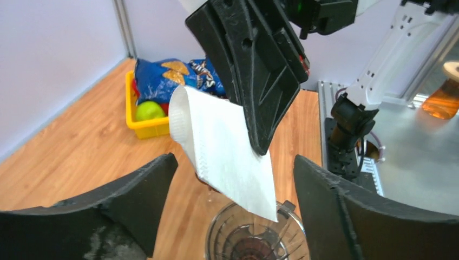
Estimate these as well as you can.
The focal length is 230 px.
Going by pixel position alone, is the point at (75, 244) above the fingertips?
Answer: No.
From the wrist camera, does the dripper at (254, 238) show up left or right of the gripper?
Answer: The answer is right.
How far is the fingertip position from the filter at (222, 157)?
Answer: I'd put it at 1.4 cm.
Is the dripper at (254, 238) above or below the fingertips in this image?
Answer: The dripper at (254, 238) appears below the fingertips in the image.
